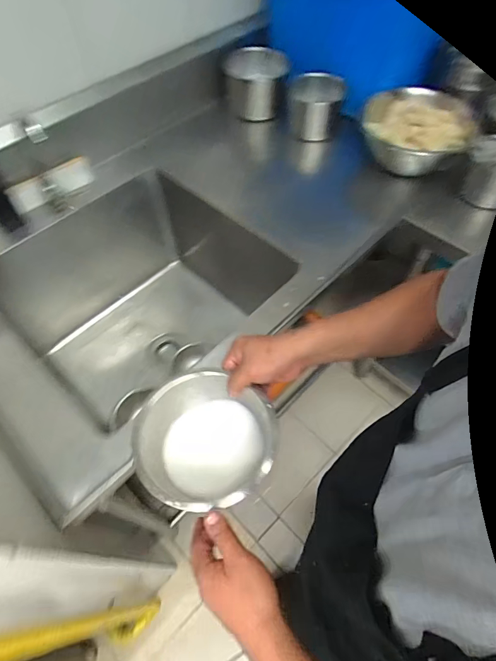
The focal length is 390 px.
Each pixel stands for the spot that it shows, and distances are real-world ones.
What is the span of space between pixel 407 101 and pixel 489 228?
37.3cm

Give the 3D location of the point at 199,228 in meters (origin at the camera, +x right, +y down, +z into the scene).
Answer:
(-0.148, -0.315, 1.187)

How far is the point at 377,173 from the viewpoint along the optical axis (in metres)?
0.924

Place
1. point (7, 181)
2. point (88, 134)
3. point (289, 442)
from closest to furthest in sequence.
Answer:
point (7, 181)
point (88, 134)
point (289, 442)

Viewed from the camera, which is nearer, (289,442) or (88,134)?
(88,134)

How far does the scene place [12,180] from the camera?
820 mm

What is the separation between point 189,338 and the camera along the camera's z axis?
114.1 centimetres

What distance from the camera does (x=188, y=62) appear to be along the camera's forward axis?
3.149 feet

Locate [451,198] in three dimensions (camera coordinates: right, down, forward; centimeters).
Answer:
(45.5, -29.6, 86.3)

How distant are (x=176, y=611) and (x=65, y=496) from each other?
817 millimetres

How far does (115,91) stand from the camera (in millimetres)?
881

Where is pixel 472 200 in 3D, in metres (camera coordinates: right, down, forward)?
(0.492, -0.286, 0.847)

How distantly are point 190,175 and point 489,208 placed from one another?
75.9 centimetres

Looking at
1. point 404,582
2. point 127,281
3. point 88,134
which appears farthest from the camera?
point 127,281

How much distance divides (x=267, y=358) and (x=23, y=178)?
28.01 inches

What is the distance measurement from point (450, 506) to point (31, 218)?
0.965 m

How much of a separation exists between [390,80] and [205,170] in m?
0.625

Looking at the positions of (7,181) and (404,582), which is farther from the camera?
(7,181)

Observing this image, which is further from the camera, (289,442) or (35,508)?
(289,442)

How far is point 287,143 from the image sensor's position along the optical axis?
1043 millimetres

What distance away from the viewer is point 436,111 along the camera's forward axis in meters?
0.920

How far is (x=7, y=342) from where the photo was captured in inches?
30.60

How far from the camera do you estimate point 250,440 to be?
0.521m
